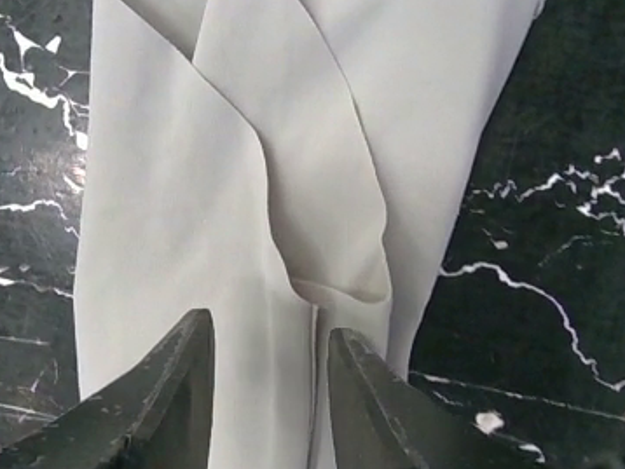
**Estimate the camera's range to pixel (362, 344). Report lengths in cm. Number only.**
12.7

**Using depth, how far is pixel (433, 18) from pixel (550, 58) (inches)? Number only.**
1.2

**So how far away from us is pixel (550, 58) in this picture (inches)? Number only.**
6.5

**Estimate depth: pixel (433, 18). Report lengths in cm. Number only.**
16.0

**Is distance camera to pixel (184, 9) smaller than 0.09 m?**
No.

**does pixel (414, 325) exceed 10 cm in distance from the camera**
Yes.

